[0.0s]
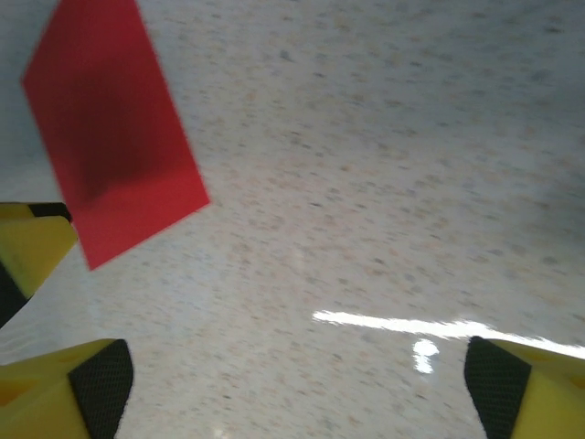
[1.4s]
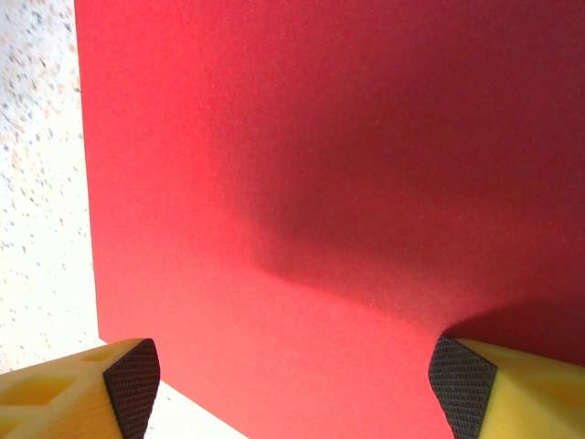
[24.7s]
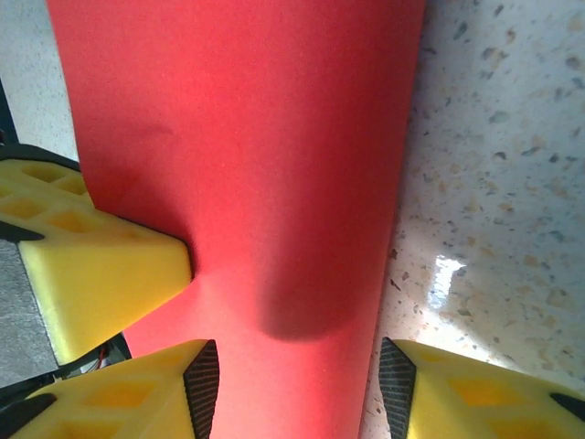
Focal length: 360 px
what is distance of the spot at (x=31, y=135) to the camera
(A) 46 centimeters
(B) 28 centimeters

A

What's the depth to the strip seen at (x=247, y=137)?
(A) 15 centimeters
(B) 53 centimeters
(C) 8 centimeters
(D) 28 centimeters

C

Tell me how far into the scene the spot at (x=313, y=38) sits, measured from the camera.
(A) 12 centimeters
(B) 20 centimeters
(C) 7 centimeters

C

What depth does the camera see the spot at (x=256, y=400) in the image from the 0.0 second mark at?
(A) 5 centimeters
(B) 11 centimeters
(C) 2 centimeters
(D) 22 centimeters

D

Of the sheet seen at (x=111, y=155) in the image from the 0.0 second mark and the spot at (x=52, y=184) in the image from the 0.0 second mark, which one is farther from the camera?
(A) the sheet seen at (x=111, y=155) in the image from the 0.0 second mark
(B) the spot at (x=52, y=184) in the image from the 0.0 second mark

B

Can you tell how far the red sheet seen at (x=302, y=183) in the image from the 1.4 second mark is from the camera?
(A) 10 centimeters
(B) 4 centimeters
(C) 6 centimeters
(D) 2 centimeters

A

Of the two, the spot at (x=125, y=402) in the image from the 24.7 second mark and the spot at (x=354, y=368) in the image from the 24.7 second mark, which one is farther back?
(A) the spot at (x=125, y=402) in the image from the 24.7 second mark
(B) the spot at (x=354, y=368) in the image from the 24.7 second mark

B

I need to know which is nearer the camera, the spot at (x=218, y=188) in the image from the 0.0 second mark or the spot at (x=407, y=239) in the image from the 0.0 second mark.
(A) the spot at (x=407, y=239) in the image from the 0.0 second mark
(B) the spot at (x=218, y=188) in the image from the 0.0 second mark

A

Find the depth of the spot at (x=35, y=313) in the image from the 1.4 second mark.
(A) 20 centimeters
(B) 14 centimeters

A

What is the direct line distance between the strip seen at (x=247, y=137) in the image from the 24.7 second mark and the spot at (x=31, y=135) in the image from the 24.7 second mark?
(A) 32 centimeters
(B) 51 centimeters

B

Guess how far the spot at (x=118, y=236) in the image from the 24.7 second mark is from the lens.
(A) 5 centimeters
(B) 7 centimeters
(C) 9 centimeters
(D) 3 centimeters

C

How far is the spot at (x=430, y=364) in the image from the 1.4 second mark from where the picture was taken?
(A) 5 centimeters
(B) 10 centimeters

B

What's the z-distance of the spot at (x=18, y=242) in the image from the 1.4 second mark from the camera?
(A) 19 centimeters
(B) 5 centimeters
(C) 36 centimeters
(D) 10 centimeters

A

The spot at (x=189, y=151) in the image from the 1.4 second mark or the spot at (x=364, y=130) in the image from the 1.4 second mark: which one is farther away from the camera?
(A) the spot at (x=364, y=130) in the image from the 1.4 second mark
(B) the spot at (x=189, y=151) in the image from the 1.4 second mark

B

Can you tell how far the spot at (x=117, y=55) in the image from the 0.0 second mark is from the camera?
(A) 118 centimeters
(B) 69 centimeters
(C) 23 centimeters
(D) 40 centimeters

C

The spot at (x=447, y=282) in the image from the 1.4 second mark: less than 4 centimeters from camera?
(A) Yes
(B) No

B

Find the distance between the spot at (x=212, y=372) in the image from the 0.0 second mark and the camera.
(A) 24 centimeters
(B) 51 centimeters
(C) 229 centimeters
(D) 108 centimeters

A

